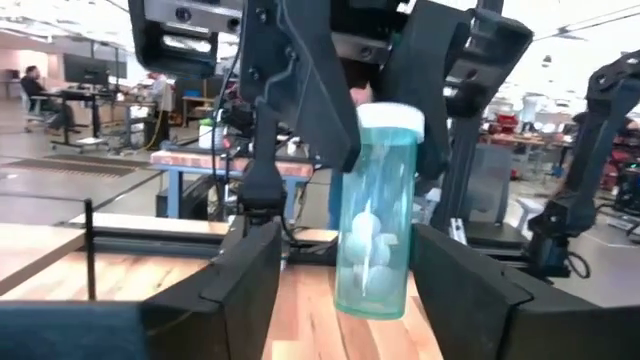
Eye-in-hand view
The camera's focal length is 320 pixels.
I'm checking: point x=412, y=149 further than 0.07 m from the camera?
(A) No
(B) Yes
(B)
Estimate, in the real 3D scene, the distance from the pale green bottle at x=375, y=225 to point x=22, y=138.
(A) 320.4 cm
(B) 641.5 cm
(B)
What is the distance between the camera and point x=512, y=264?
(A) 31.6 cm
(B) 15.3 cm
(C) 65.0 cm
(C)
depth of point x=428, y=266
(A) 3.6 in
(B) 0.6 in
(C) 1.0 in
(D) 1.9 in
(A)
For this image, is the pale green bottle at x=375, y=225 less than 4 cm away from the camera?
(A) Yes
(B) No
(B)
